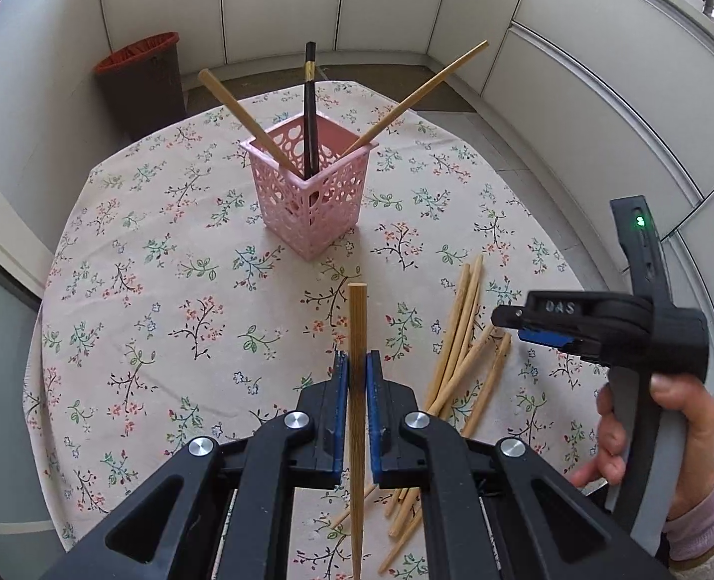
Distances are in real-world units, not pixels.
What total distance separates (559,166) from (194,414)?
0.958 m

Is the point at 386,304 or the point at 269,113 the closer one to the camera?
the point at 386,304

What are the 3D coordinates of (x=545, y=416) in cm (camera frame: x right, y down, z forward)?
(17.9, 12.1, 23.4)

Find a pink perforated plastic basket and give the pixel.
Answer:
[312,194]

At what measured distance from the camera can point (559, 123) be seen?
61.5cm

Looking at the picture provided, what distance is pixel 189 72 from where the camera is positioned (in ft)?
2.492

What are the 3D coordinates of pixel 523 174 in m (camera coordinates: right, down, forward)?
(0.519, -0.360, 0.809)

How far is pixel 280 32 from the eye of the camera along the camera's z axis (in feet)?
2.485

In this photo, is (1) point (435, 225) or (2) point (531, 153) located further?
(2) point (531, 153)

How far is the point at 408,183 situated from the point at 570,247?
64.4 cm

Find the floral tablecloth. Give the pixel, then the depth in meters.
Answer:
[160,279], 0.252 meters

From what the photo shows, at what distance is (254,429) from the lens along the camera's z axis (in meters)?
0.208

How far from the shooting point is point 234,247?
0.907ft

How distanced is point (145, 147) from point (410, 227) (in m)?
0.376

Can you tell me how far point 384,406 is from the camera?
8.7cm

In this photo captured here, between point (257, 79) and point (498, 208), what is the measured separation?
99.9 cm

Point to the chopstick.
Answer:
(358,408)

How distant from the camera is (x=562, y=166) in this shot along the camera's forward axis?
2.192 feet

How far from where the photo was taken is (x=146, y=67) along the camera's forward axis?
1.574 feet

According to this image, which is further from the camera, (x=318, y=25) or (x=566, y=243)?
(x=318, y=25)
